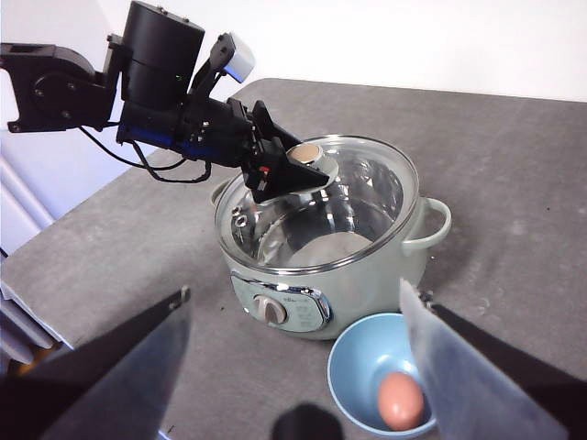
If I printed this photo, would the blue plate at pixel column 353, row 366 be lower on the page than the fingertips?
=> yes
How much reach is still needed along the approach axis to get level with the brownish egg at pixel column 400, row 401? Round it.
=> 18 centimetres
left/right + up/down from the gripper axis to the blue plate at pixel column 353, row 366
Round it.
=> right 5 centimetres, down 22 centimetres
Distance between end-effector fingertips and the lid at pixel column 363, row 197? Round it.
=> 41 centimetres
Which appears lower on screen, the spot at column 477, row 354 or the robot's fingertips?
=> the spot at column 477, row 354
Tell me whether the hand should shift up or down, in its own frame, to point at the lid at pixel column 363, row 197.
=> down
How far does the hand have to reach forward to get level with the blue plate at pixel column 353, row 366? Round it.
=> 23 centimetres
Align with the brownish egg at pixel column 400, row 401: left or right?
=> right
